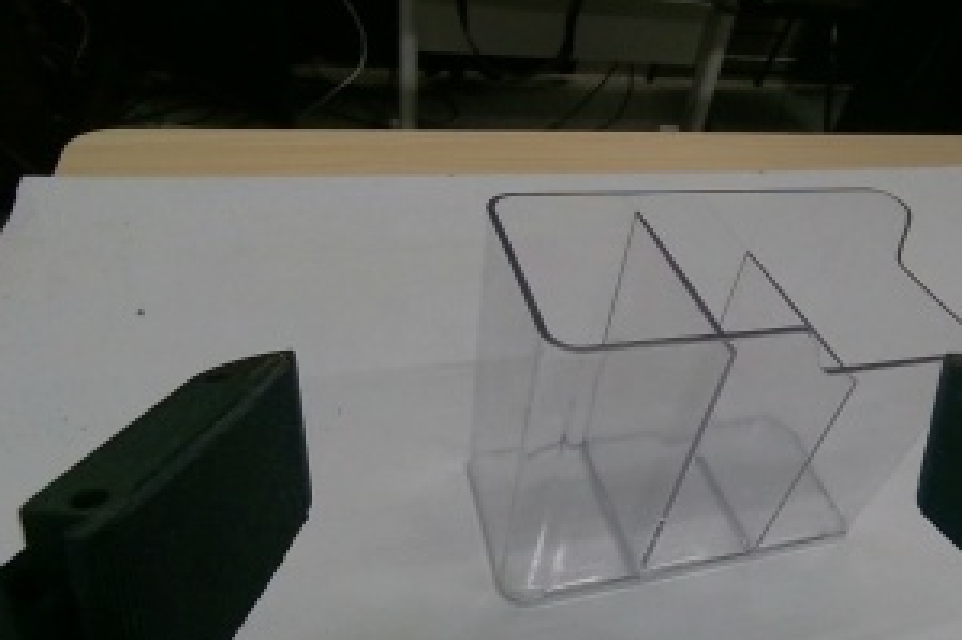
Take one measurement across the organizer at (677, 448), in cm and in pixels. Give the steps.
Actual span: about 11.8 cm
Edge pixels: (720, 189), (728, 559)
Span in pixels = sqrt((728 - 720)^2 + (559 - 189)^2) = 370 px
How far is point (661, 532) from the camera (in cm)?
20.8
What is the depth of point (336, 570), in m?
0.206
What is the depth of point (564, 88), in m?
2.071
